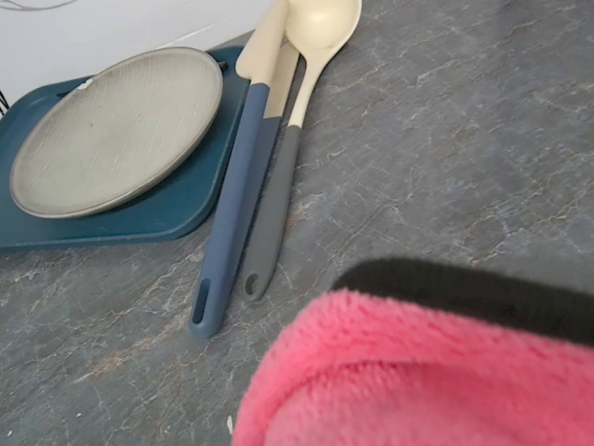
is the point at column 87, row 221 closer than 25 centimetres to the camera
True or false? False
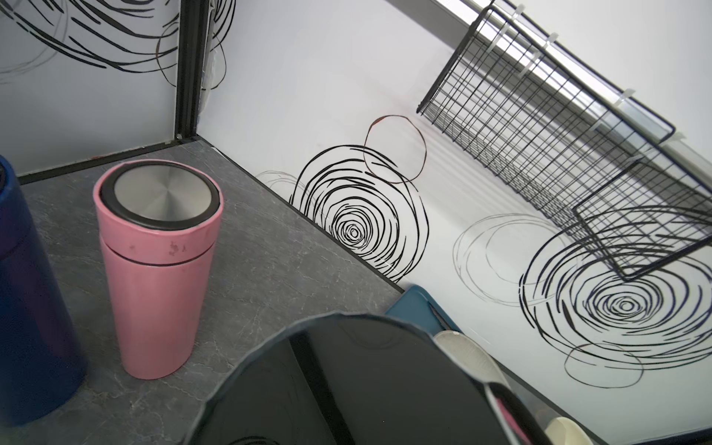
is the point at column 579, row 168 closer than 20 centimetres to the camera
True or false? False
